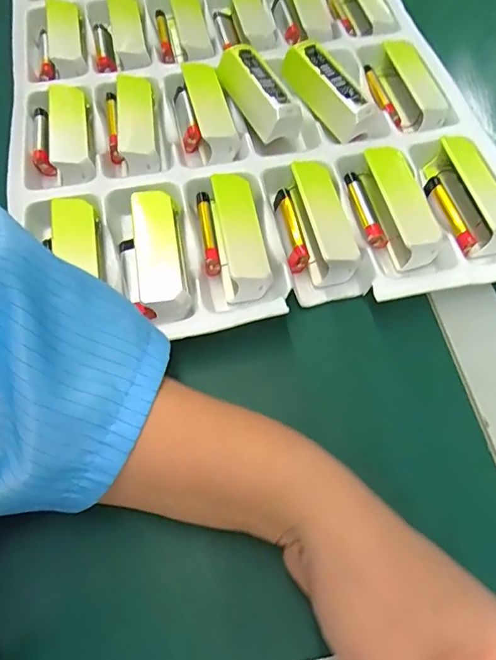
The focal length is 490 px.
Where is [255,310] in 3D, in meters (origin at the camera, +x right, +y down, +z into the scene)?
(0.004, -0.011, 0.262)

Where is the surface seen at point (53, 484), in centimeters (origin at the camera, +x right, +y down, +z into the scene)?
(-7.6, 6.1, 19.3)

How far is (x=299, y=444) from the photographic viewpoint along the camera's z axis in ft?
0.652

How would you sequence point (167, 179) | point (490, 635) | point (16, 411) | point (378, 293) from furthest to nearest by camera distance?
point (167, 179) > point (378, 293) > point (16, 411) > point (490, 635)

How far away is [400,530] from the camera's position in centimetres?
18.2

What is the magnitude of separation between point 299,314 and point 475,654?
0.583ft

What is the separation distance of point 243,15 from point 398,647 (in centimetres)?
41.9

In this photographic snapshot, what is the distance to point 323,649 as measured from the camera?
0.211 metres

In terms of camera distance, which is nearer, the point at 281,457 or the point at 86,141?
the point at 281,457

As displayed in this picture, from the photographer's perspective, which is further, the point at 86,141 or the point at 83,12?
the point at 83,12

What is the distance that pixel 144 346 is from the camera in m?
0.215

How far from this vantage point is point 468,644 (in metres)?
0.158

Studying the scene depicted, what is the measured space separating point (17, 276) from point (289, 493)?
0.432 ft

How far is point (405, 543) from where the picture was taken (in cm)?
17.6

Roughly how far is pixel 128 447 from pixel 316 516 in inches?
3.04

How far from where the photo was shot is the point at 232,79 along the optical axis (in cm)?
34.4

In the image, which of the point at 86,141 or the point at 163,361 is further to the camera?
the point at 86,141

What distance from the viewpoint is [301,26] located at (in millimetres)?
382

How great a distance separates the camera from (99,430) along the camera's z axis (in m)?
0.191

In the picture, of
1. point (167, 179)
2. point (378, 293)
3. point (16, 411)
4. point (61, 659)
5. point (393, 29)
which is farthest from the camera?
point (393, 29)

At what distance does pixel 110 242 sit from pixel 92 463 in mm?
152

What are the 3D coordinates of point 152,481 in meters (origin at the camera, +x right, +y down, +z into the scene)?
(-0.039, 0.062, 0.200)

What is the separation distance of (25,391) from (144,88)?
25.5 cm
